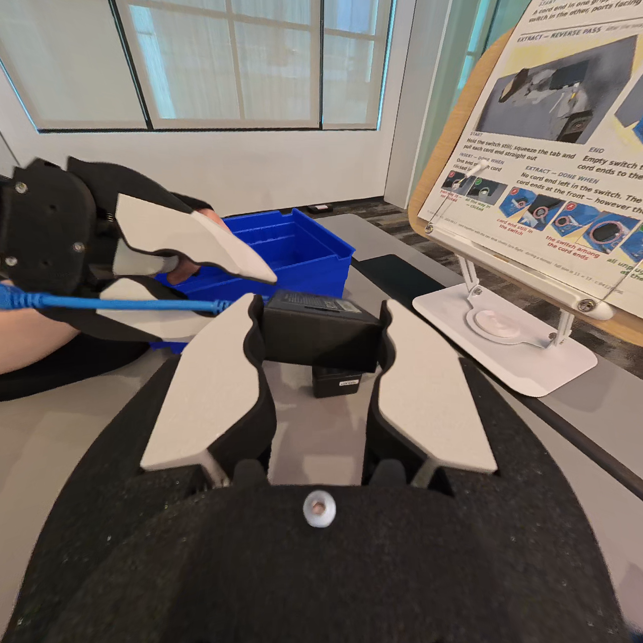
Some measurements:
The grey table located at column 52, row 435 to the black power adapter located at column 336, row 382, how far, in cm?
approximately 30.0 cm
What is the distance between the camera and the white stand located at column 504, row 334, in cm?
approximately 40.2 cm
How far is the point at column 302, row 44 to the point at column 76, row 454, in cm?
approximately 325.5 cm
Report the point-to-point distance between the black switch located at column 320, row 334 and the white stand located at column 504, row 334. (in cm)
approximately 39.6 cm
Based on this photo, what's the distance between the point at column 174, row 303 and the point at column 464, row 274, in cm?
approximately 42.7 cm
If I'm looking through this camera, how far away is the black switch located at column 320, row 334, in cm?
approximately 11.7 cm
